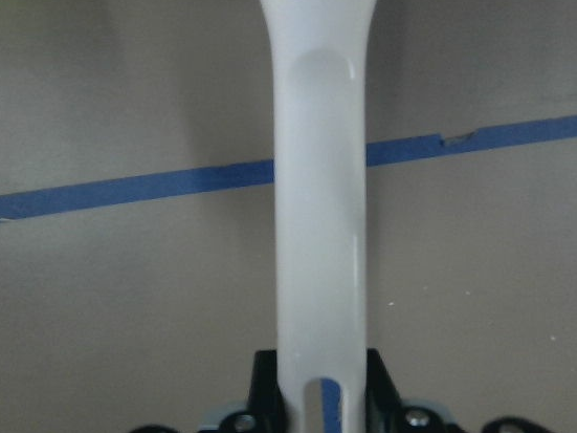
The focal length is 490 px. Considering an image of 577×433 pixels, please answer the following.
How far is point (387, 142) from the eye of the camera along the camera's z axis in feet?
0.65

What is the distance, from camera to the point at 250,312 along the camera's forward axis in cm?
21.3

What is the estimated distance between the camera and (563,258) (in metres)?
0.24

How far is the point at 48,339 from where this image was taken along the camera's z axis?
0.648ft

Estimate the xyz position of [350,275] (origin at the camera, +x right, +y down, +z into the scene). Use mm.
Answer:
(16, 15, 123)

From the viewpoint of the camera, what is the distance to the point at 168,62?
0.551 feet

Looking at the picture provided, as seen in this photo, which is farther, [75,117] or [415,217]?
[415,217]

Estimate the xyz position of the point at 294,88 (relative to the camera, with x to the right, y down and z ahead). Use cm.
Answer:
(0.2, -3.2, 12.0)

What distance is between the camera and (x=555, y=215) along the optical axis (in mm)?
229

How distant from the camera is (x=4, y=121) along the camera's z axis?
0.537ft

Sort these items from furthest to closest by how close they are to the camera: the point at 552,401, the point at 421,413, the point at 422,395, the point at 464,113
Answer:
the point at 552,401
the point at 422,395
the point at 464,113
the point at 421,413

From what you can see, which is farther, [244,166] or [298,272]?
[244,166]

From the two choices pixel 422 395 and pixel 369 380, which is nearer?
pixel 369 380

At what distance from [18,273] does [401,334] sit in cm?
17.0

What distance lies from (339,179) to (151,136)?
8.6 centimetres

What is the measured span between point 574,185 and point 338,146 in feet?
0.52

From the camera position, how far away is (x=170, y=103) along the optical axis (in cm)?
17.3

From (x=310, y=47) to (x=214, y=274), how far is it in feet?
0.37

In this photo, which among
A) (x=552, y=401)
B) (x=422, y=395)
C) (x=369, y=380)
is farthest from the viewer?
(x=552, y=401)

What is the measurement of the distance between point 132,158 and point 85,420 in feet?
0.40

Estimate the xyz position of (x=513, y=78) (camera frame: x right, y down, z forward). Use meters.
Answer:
(0.092, -0.057, 0.199)

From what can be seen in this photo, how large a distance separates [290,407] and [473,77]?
14.5cm

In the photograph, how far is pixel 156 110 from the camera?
17.3 cm
